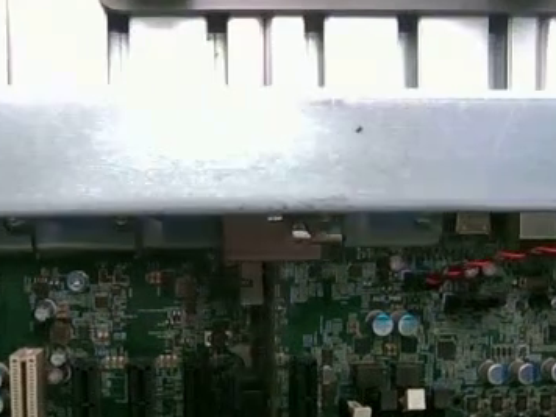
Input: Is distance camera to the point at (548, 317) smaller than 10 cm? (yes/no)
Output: No.
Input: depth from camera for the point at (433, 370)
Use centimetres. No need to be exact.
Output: About 24 cm.
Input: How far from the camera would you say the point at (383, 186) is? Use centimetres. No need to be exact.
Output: The depth is 9 cm.
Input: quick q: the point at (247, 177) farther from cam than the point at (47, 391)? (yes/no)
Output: No.
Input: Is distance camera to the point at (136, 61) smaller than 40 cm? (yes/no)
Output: Yes.
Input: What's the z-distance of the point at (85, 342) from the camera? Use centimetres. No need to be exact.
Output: Close to 22 cm.
